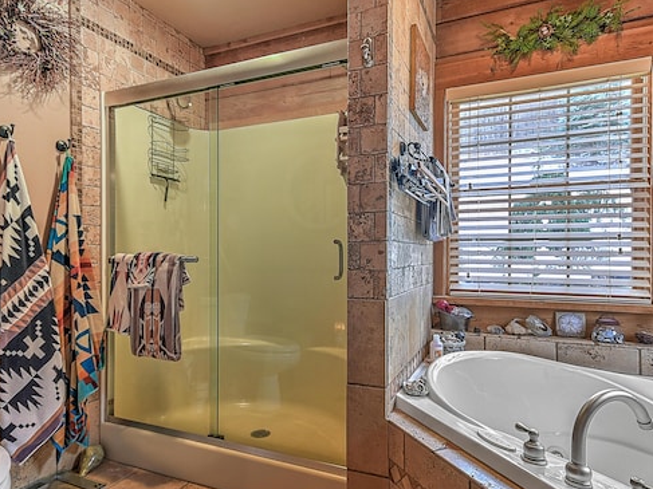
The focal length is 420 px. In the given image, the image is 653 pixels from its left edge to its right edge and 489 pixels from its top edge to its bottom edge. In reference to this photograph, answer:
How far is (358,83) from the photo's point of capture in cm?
163

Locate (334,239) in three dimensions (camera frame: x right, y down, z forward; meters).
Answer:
(0.04, -0.03, 2.20)

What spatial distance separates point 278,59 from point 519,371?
189 centimetres

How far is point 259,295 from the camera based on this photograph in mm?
2540

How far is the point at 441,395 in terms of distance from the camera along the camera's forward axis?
5.32 feet

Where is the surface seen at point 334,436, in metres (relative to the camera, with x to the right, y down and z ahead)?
(0.04, 0.93, 2.03)

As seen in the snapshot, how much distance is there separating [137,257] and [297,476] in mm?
1360

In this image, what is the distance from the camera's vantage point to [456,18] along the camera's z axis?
2494 mm

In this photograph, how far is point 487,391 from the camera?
2001mm

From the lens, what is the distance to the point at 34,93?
210cm

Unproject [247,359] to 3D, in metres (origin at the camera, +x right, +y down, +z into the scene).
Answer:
(-0.46, 0.67, 2.45)

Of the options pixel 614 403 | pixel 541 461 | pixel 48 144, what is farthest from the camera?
pixel 48 144

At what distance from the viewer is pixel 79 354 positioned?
2178mm

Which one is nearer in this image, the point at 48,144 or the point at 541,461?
the point at 541,461

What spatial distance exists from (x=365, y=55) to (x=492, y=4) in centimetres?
130

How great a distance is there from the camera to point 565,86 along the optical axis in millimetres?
2280

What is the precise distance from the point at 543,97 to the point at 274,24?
187 cm

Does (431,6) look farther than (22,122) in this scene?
Yes

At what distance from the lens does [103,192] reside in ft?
8.09

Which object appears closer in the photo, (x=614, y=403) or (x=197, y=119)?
(x=614, y=403)

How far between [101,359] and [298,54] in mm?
1933

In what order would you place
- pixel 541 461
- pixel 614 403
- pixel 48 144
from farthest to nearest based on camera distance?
pixel 48 144, pixel 614 403, pixel 541 461

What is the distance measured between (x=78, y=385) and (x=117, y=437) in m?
0.42
